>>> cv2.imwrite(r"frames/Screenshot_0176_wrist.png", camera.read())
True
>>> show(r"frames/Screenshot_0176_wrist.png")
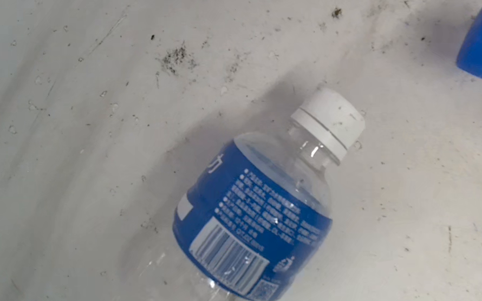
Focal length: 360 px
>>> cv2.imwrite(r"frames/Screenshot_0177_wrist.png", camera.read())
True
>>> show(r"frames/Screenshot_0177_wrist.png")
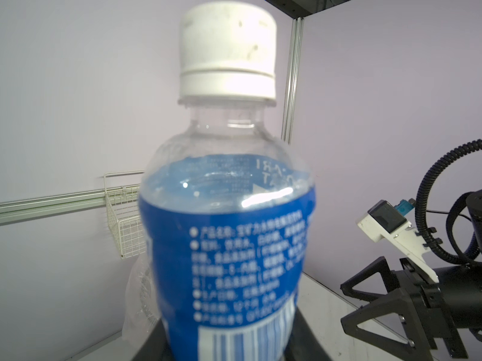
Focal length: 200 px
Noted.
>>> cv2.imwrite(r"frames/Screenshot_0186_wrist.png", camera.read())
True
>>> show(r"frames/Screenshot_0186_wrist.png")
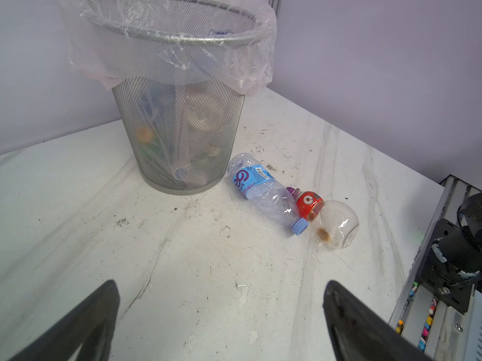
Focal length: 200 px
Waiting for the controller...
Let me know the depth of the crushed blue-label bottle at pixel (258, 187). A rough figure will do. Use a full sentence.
The distance between the lens and the crushed blue-label bottle at pixel (258, 187) is 40 centimeters.
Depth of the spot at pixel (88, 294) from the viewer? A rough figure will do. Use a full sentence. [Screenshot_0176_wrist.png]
The photo places the spot at pixel (88, 294) at a depth of 23 centimeters.
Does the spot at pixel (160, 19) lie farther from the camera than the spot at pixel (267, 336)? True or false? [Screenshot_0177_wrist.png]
true
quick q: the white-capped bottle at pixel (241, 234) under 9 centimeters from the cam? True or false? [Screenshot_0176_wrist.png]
false
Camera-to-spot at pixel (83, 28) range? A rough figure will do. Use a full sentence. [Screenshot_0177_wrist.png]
The distance from the camera to the spot at pixel (83, 28) comes out to 40 centimeters.
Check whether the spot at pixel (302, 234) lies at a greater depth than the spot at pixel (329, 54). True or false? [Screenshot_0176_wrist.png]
false
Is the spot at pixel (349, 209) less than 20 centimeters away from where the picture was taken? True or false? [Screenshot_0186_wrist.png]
false
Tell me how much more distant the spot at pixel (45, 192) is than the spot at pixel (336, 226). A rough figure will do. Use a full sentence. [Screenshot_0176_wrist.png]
The front-to-back separation from the spot at pixel (336, 226) back to the spot at pixel (45, 192) is 5 centimeters.
